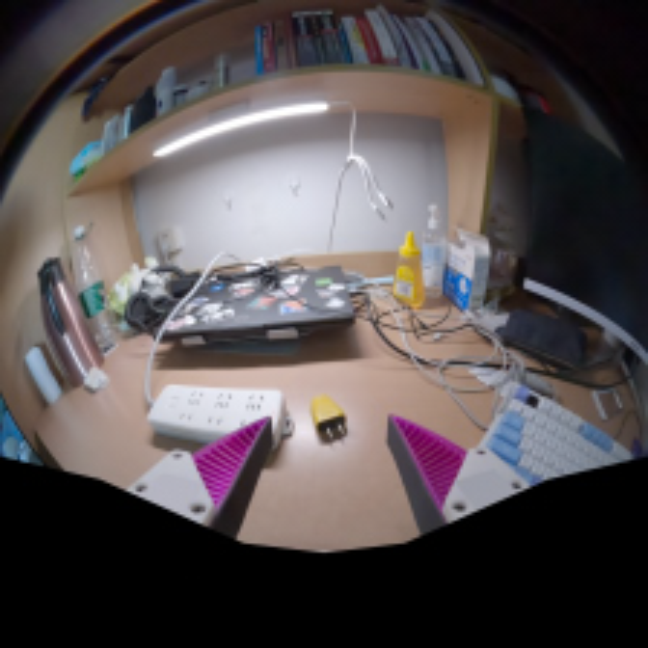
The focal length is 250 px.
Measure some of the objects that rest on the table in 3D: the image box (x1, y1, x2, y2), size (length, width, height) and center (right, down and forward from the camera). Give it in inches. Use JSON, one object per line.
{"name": "yellow plug adapter", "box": [310, 393, 347, 440], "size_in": [1.8, 1.2, 0.8], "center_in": [0.1, 4.1, 10.6]}

